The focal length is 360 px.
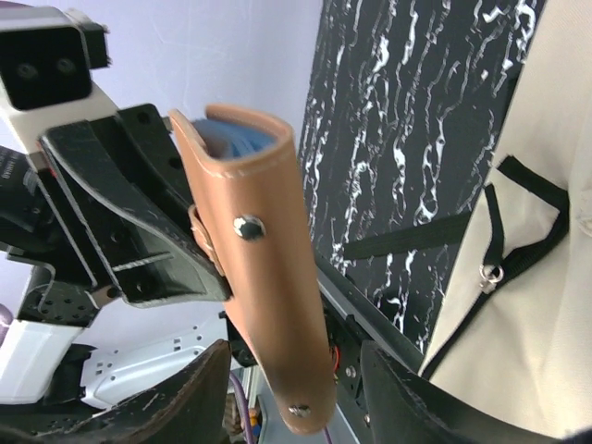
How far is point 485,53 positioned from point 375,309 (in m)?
0.278

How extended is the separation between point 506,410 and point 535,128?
0.155 meters

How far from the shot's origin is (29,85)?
16.6 cm

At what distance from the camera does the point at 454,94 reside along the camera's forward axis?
308 millimetres

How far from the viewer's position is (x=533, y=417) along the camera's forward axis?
17.2cm

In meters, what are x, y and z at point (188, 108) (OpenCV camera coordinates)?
(-0.199, -0.209, 0.643)

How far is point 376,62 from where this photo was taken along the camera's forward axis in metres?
0.424

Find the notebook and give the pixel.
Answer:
[264,277]

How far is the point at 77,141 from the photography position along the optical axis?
0.174 m

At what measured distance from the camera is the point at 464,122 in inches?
11.70

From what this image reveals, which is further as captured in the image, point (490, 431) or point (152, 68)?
point (152, 68)

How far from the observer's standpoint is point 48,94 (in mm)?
171

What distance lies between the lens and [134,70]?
592 mm

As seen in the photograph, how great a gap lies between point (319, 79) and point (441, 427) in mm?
575

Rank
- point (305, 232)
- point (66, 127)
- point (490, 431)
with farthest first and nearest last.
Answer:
1. point (66, 127)
2. point (305, 232)
3. point (490, 431)

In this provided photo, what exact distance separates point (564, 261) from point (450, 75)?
206 millimetres

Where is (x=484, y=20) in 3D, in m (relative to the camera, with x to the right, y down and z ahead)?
(0.144, -0.160, 0.280)

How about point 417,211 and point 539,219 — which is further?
point 417,211
